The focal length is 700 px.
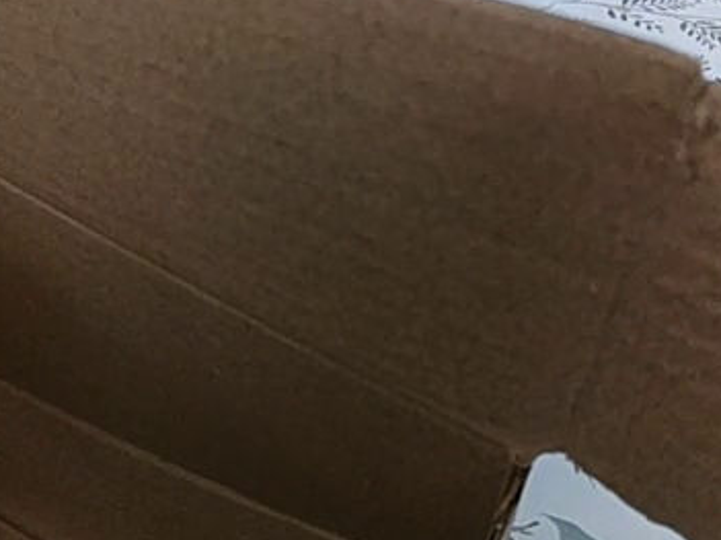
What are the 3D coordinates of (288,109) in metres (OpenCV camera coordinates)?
(-0.009, -0.020, 0.088)

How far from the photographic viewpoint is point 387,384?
0.113 m

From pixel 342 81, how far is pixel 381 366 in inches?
1.93

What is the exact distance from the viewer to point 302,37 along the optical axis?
0.080 metres

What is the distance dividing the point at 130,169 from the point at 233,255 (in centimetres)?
2.3

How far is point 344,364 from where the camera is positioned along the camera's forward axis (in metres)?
0.116

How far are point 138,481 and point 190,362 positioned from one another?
0.063 m

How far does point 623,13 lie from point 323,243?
0.335 metres

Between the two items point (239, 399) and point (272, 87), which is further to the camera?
point (239, 399)

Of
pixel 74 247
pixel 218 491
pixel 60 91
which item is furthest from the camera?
pixel 218 491

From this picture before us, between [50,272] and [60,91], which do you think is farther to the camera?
[50,272]

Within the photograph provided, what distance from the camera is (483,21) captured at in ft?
0.214

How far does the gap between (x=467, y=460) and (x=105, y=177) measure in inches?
3.12

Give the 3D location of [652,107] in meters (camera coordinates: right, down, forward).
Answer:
(0.027, -0.015, 0.059)

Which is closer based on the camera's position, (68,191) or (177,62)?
(177,62)

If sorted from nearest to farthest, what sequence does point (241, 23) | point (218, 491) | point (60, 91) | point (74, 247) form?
point (241, 23), point (60, 91), point (74, 247), point (218, 491)

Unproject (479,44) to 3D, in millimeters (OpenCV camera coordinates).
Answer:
(12, -23, 67)

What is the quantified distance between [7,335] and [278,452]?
85 millimetres

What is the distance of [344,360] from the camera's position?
0.377ft

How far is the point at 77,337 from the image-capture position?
0.154m

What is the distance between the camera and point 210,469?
165 millimetres

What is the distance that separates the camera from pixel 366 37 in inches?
2.92

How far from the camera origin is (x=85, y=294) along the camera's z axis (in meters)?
0.141
